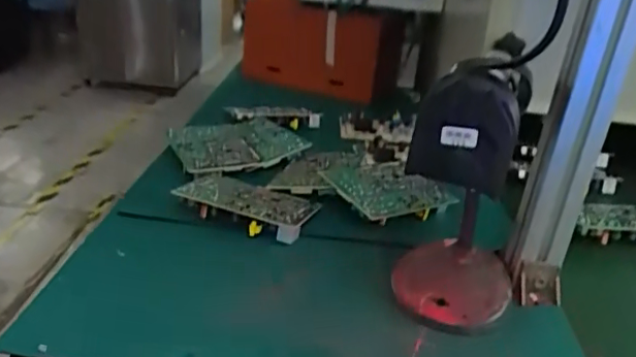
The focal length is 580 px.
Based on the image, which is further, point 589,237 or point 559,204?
point 589,237

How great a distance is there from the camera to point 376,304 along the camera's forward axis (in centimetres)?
54.6

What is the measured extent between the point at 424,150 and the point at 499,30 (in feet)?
1.232

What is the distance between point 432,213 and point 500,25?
26.0 centimetres

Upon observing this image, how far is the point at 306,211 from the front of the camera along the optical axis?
624 mm

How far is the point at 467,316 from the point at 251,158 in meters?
0.334

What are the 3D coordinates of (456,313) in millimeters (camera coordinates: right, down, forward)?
(120, 116, 498)

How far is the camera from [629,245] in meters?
0.648

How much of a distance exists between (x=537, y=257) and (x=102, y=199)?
1.919 metres

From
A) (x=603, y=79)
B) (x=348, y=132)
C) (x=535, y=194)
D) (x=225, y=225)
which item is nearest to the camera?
(x=603, y=79)

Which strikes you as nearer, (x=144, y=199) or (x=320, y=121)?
(x=144, y=199)

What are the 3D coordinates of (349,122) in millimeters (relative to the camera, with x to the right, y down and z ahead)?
(51, -90, 927)

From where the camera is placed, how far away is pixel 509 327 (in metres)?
0.489

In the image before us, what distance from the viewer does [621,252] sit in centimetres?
65.0

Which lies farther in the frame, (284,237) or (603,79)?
(284,237)

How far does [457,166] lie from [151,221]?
332mm

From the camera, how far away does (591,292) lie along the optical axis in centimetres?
67.2

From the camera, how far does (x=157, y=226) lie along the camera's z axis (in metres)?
0.598

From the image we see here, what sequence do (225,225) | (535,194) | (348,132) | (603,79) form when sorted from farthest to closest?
(348,132) > (225,225) > (535,194) > (603,79)

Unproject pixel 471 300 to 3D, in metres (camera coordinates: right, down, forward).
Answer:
(0.134, 0.107, 0.506)

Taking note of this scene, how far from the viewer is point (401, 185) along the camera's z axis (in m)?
0.676

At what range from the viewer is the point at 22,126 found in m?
2.653

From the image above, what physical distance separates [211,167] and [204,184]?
0.046 meters
